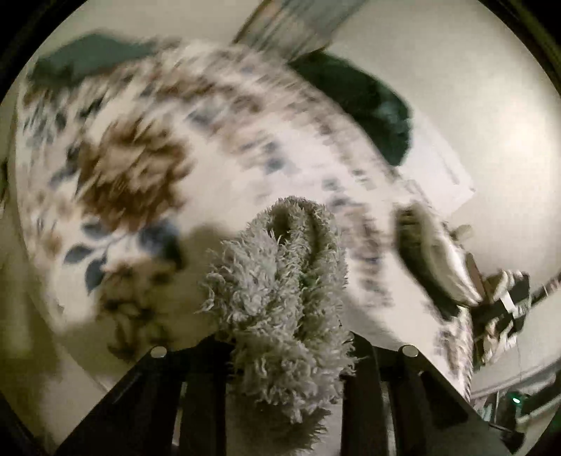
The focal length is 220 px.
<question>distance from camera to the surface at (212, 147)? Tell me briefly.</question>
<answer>0.281 metres.</answer>
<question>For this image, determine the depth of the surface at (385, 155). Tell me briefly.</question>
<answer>1.007 metres, roughly.</answer>
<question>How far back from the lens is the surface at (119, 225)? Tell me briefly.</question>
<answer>0.176 metres or so.</answer>
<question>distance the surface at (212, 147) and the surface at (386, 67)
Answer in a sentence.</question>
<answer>That's roughly 1.784 metres.</answer>
